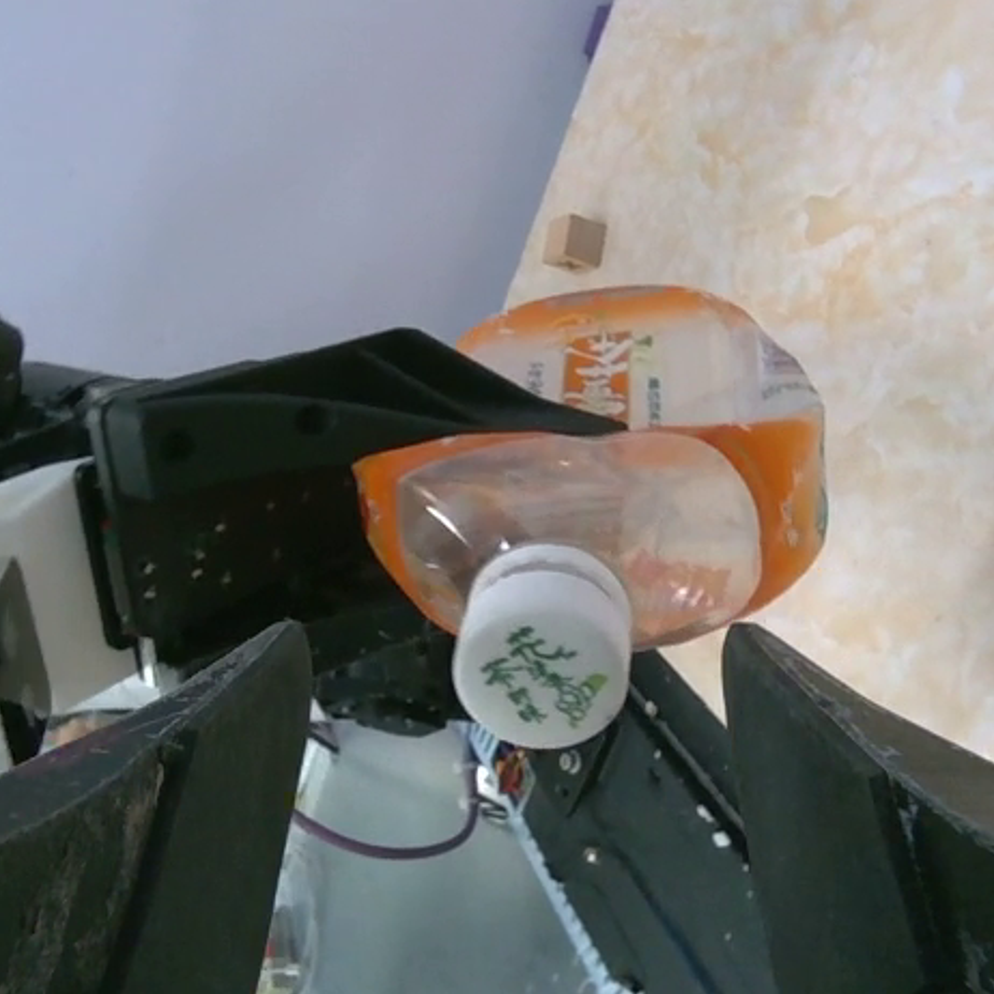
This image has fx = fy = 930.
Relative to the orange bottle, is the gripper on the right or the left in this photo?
left
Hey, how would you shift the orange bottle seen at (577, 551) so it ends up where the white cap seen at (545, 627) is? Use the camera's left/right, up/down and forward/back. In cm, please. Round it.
left: 1 cm / down: 1 cm / back: 2 cm
